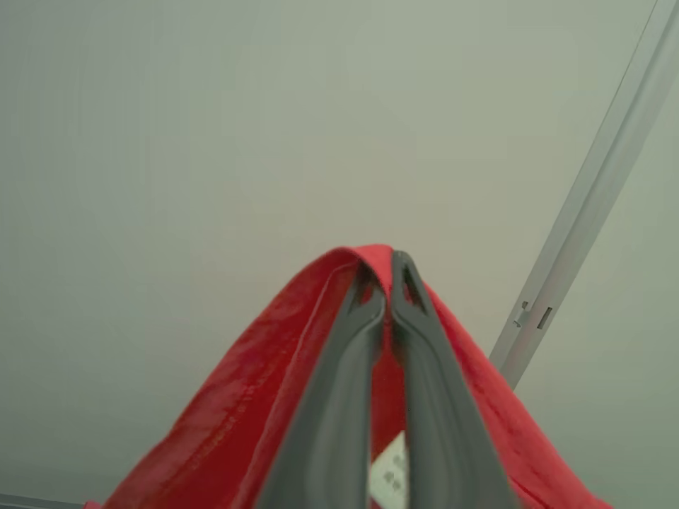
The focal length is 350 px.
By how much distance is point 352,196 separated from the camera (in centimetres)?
37.3

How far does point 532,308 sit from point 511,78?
0.291 m

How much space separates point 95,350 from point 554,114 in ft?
1.908

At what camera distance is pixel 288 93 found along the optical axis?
13.21 inches

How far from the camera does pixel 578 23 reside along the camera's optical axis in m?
0.334

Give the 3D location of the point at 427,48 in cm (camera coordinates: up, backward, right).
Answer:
(20.8, -33.2, 8.8)

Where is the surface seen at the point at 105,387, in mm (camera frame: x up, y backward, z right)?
(-154, -417, -269)

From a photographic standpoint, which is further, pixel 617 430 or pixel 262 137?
pixel 617 430

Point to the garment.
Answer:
[238,411]

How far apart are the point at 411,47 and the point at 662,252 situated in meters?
0.450

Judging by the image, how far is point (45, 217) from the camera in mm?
354

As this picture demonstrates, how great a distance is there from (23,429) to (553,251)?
679 mm

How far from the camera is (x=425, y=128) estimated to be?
0.357 meters

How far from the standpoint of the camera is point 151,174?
1.146 feet

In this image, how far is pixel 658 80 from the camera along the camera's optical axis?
363 millimetres

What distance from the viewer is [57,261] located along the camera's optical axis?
0.368 metres

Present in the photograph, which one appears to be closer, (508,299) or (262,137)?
(262,137)

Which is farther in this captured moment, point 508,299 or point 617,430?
point 617,430
